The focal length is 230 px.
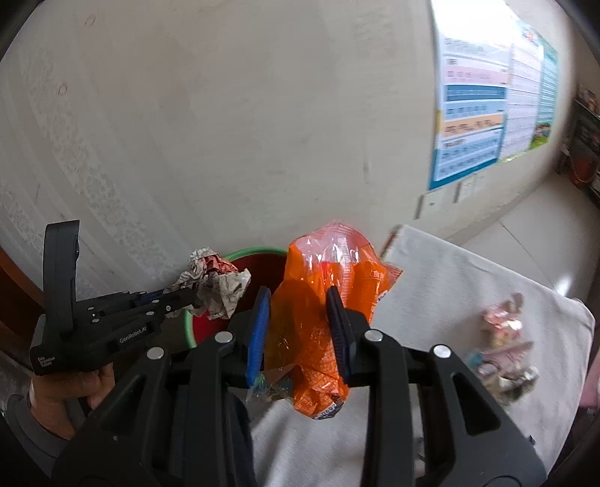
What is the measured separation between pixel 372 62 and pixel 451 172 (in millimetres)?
403

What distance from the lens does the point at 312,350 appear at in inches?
4.35

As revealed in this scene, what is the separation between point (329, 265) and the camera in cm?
13.0

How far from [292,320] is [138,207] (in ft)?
1.181

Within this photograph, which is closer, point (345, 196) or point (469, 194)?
point (345, 196)

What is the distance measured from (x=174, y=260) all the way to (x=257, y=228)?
0.627ft

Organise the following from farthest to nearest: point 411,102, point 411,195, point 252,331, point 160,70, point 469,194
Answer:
1. point 469,194
2. point 411,195
3. point 411,102
4. point 160,70
5. point 252,331

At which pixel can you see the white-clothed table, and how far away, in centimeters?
(450, 285), 30.9 centimeters

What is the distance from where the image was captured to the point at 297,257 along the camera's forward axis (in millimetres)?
124

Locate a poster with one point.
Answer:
[488, 93]

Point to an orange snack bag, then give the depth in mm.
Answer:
[319, 300], 113 mm

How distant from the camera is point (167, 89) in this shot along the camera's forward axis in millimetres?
231

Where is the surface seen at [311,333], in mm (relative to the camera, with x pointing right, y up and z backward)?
(7, -51, -113)

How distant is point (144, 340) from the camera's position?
132 mm

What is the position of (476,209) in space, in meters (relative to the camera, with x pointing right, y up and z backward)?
(0.702, 0.103, -0.706)

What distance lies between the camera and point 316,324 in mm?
113

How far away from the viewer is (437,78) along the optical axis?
0.321 m

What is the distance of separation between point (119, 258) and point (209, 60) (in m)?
0.414

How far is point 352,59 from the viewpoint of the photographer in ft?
0.905

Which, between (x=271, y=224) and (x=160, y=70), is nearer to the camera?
(x=160, y=70)
